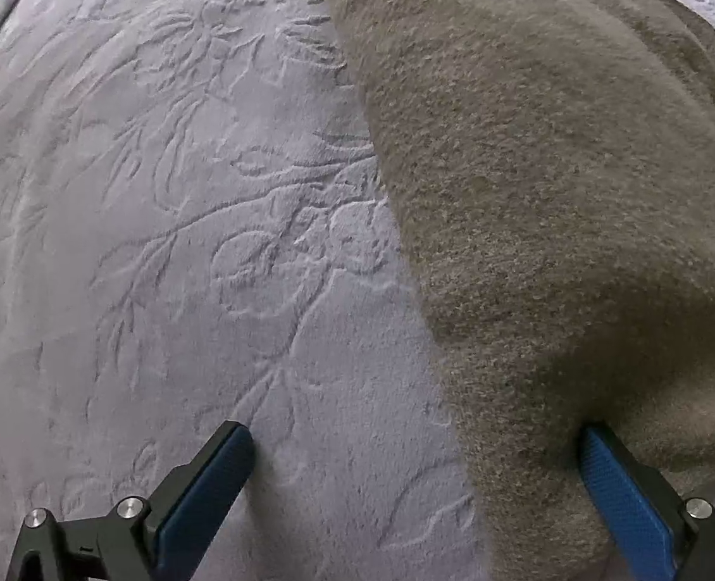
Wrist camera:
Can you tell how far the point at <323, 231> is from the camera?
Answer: roughly 122 mm
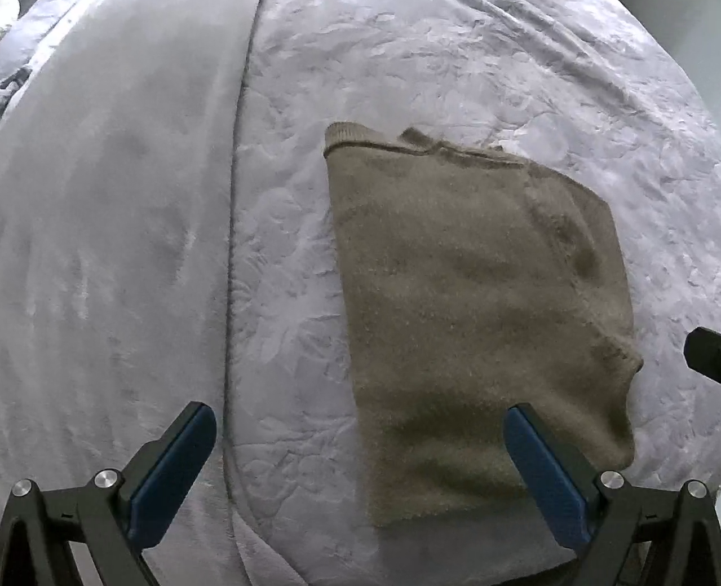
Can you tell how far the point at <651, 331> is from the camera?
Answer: roughly 242 mm
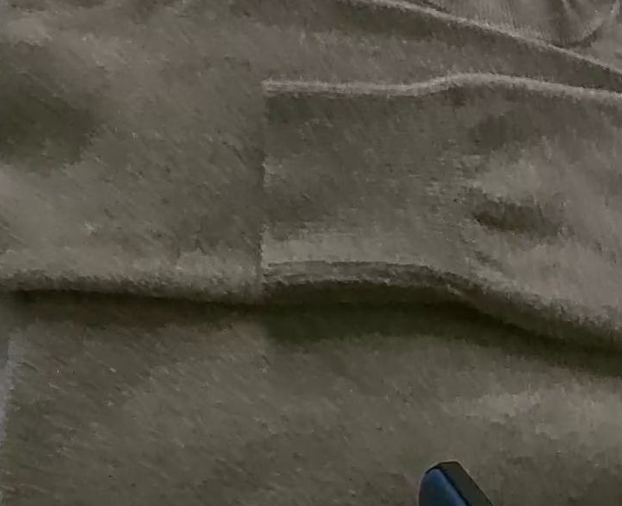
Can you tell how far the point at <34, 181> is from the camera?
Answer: roughly 188 mm
